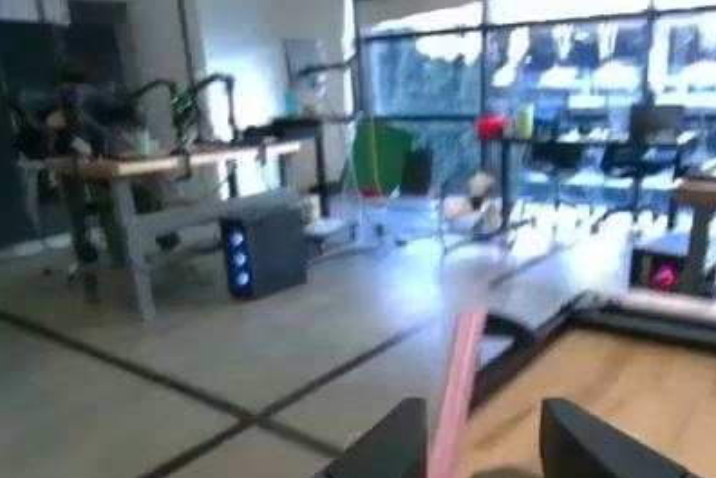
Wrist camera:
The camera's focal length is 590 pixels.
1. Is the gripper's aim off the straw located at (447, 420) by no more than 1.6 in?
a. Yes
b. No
a.
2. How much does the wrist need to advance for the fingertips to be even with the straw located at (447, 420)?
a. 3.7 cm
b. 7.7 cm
a.
